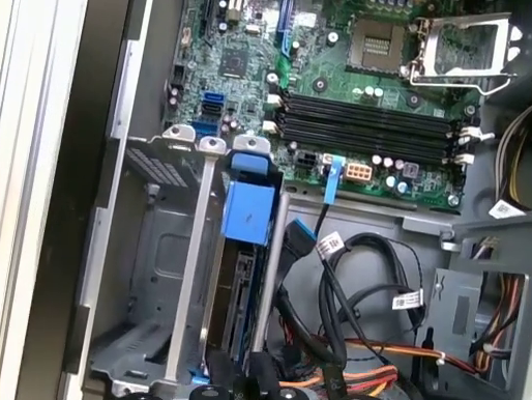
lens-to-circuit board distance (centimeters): 33
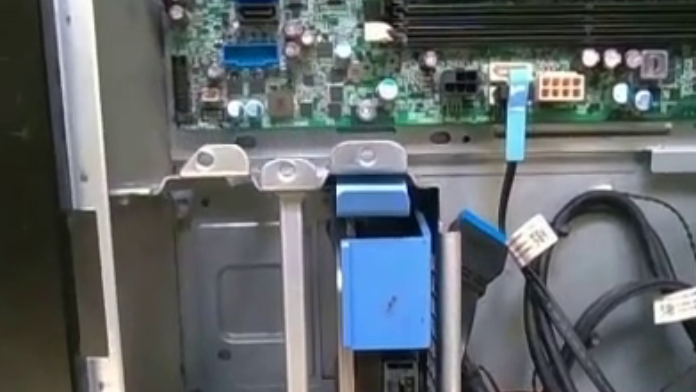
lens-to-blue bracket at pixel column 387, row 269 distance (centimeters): 16
